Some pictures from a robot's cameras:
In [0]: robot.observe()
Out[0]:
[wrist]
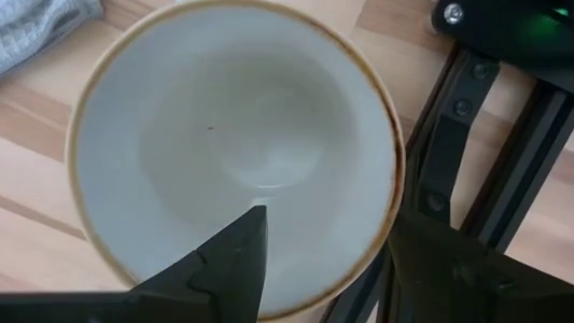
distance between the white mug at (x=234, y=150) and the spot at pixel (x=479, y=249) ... 11.2 centimeters.
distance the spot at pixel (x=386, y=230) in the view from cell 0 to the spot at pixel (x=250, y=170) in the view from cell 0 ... 8.2 centimeters.
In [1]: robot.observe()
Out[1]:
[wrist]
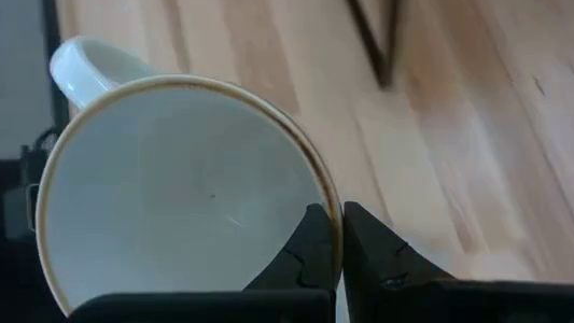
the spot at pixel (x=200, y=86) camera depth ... 10.4 centimeters.
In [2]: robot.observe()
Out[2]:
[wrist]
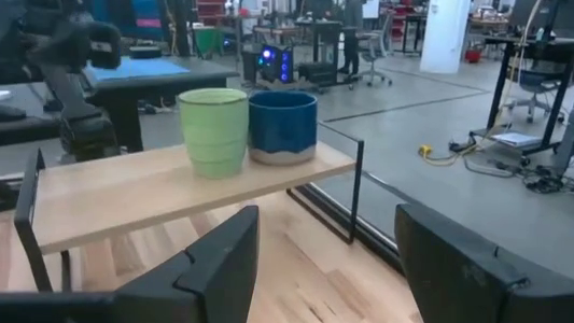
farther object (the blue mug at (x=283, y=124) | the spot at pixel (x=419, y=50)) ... The spot at pixel (x=419, y=50).
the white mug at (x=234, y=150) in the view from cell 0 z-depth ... 16.1 centimeters.
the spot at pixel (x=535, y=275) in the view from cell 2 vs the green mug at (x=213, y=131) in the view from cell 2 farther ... The green mug at (x=213, y=131) in the view from cell 2.
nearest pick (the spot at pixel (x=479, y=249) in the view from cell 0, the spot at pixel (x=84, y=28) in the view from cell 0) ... The spot at pixel (x=479, y=249) in the view from cell 0.
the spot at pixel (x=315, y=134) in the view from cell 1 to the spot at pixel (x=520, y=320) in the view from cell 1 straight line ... 26.9 centimeters.
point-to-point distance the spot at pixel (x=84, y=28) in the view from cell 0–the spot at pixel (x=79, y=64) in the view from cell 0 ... 2.0 centimeters.
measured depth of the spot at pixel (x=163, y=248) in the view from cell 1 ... 13.1 centimeters.
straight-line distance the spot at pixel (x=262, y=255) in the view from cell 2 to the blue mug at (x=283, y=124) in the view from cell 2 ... 21.3 centimeters.
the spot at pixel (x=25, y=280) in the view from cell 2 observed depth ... 49.3 centimeters.
